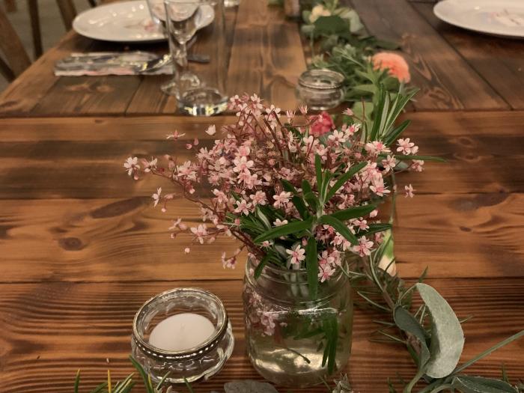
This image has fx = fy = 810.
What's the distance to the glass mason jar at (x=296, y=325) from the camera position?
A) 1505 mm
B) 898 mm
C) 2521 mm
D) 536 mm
D) 536 mm
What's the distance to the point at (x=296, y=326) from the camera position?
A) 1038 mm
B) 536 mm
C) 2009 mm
B) 536 mm
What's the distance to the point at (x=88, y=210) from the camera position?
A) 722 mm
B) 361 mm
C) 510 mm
A) 722 mm
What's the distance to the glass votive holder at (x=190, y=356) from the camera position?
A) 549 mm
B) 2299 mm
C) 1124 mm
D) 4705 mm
A) 549 mm
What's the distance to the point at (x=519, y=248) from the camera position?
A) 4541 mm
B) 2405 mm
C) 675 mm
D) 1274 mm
C) 675 mm
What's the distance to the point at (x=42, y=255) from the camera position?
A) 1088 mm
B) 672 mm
B) 672 mm
